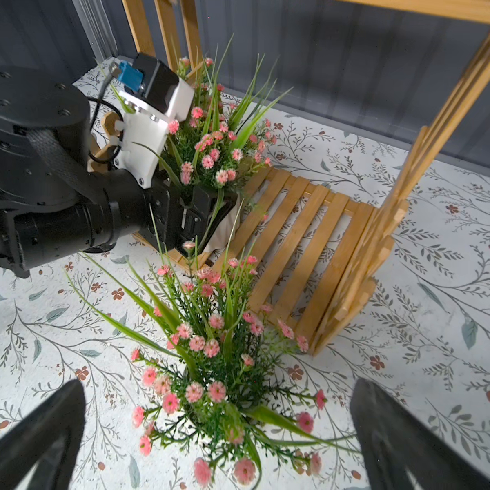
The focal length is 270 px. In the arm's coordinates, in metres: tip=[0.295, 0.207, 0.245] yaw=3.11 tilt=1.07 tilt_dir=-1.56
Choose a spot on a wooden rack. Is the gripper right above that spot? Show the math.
Wooden rack: pixel (325, 303)
Where the gripper would land: (235, 416)
Offset right in the picture ≈ 0.105 m
Offset up in the picture ≈ 0.119 m
Picture right, in the arm's axes = (cos(yaw), sin(yaw)) = (cos(3.11), sin(3.11)) = (-1.000, 0.032)
Picture up, in the arm's axes = (-sin(yaw), cos(yaw)) = (-0.032, -1.000)
Move = offset right × picture right + offset up × picture up = 0.105 × (-1.000, 0.032) + 0.119 × (-0.032, -1.000) = (-0.109, -0.116) m
Goal = tip + move = (0.295, 0.207) + (-0.109, -0.116) = (0.186, 0.091) m
Length of the move = √((-0.109)² + (-0.116)²) = 0.159 m
Lined up (within 0.02 m)? 0.159 ≥ 0.02, so no
